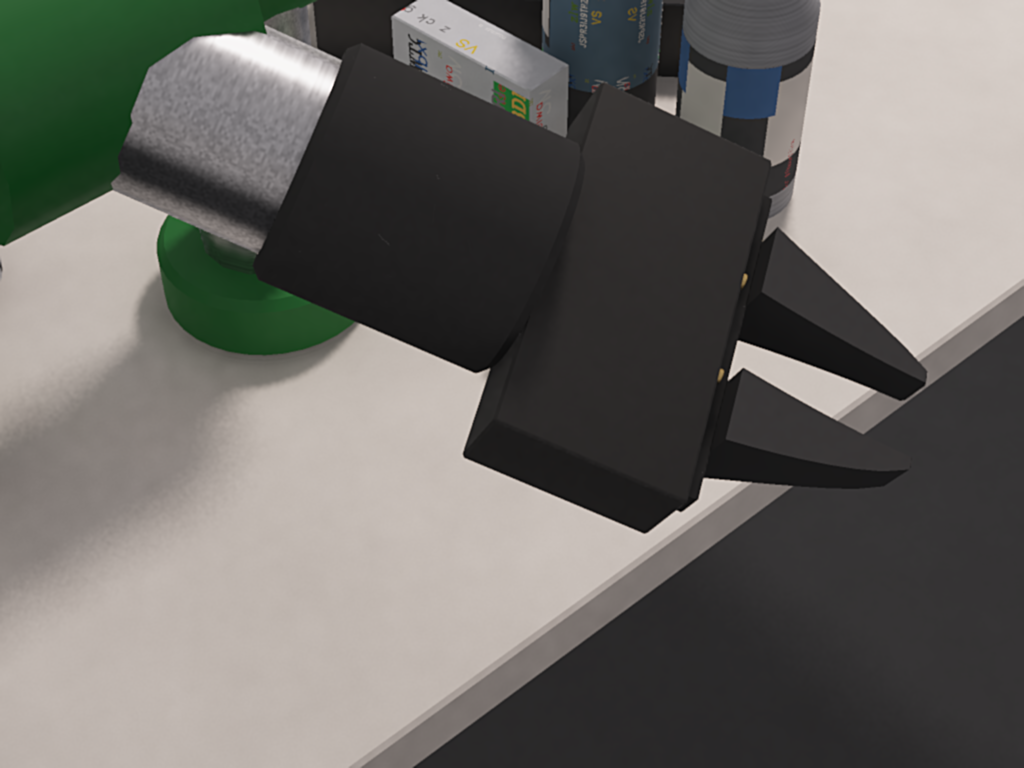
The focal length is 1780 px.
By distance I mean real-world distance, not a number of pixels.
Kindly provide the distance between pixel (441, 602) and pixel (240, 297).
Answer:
Roughly 17.5 centimetres
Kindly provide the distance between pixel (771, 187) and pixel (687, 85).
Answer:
Roughly 6.9 centimetres
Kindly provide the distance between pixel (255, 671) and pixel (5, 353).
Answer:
Roughly 22.1 centimetres
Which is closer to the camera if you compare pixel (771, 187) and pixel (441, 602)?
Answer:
Pixel (441, 602)
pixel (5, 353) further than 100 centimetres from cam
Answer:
Nope
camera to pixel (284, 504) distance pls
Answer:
Roughly 76.1 centimetres
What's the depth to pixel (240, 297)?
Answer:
Roughly 79.9 centimetres
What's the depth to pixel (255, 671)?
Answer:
Roughly 70.2 centimetres
